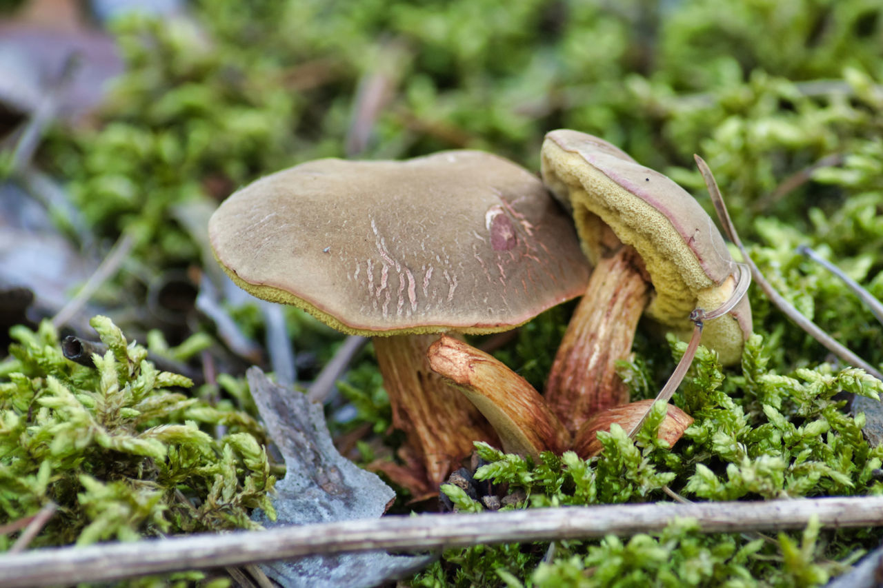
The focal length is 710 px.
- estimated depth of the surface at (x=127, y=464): 9 cm
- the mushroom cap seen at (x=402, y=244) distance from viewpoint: 10 cm
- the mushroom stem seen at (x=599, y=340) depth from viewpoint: 11 cm
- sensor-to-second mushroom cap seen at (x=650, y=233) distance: 10 cm
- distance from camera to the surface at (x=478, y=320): 9 cm
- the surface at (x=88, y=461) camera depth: 9 cm
